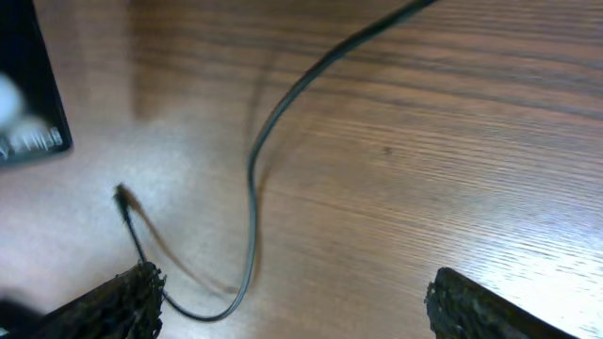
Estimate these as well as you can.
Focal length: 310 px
Compared with the jaws, the phone is off to the left.
Only counting the approach direction, the phone is forward of the fingertip plane by 4 inches.
